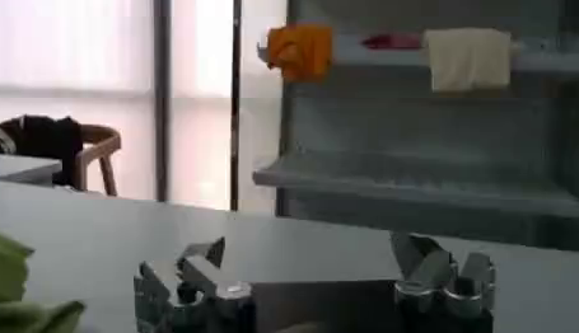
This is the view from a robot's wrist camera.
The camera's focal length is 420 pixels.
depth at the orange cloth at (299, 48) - 1.15m.
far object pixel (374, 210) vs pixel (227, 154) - Pixel (227, 154).
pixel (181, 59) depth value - 1.95m.
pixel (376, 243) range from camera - 0.58m.
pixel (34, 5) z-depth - 2.14m.
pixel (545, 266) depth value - 0.52m.
